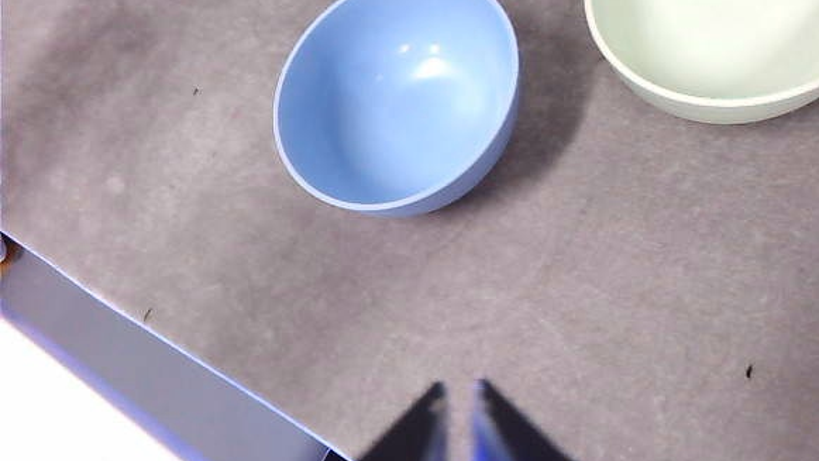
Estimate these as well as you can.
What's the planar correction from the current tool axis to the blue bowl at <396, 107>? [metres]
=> It's 0.039m to the left and 0.027m up.
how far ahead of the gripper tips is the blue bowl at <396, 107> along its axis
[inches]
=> 11.2in along the approach axis.
